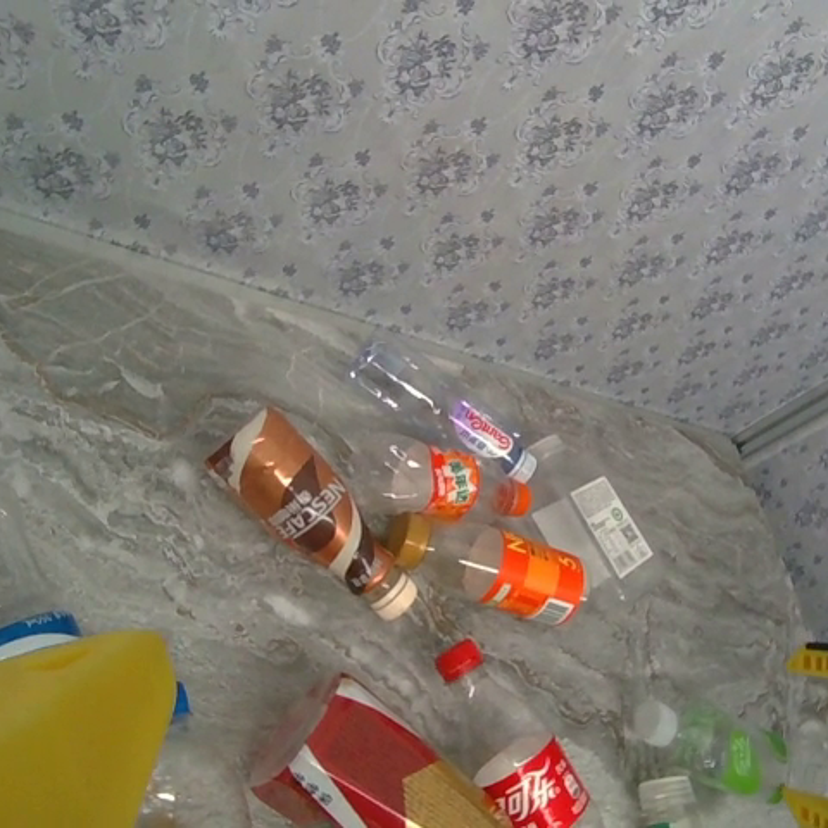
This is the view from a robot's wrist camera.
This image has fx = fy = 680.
To drag a selection box from the center of the red-labelled bottle at 526,785 to the center of the orange-labelled bottle at 526,578 in top-origin pixel coordinates, would the y displacement be positive or negative?
Answer:
negative
To crop the orange-labelled bottle at 526,578 out of the photo while keeping the red-labelled bottle at 526,785, which edge should you trim from: bottom or top?
Answer:
top
If this photo is mirrored horizontally, which side of the brown-labelled bottle at 302,504 will the red-labelled bottle at 526,785 be on, left or right?
Answer:
left
Seen from the camera, in which direction would pushing the brown-labelled bottle at 302,504 sideways first bring it nearer to the orange-labelled bottle at 526,578: left or right?
Answer:
right
